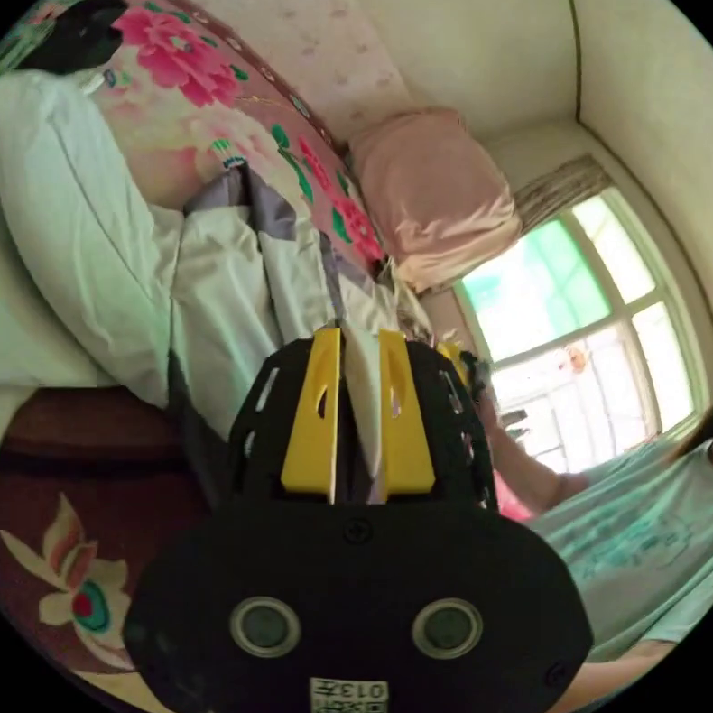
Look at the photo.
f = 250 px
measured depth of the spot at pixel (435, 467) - 3 in
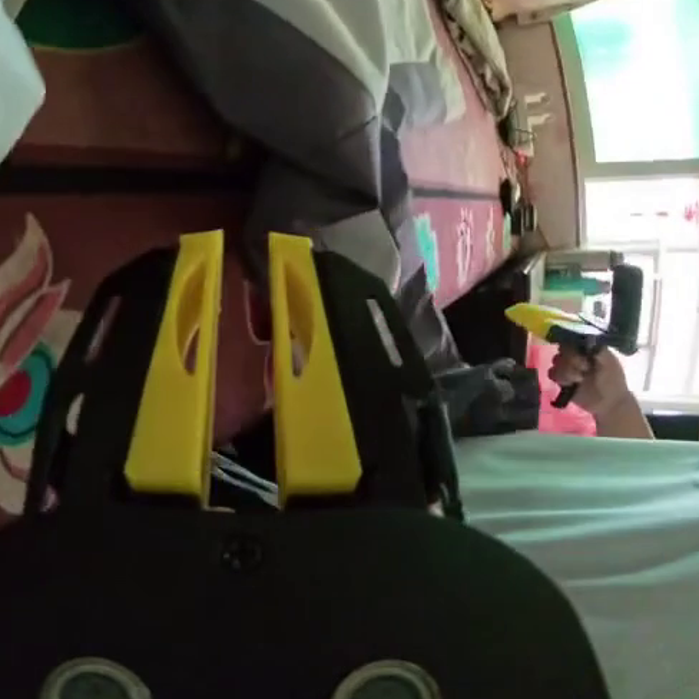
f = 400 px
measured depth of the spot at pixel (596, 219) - 62 in
